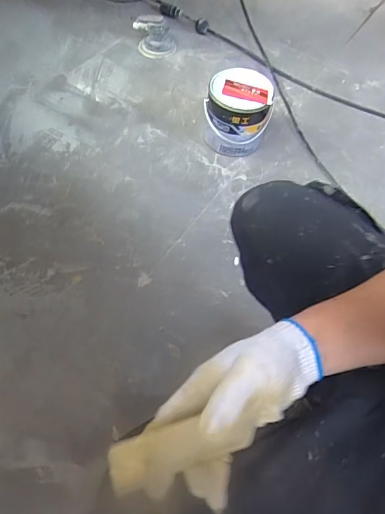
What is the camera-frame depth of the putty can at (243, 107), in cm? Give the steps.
Edges: (238, 67), (238, 157)
Physical span parallel to the image plane ≈ 22.6 cm
Apparent span = 157 - 67 = 90 px
Focal length ≈ 420 px
Depth = focal length · physical span / apparent span = 420 · 22.6 / 90 = 105.5 cm
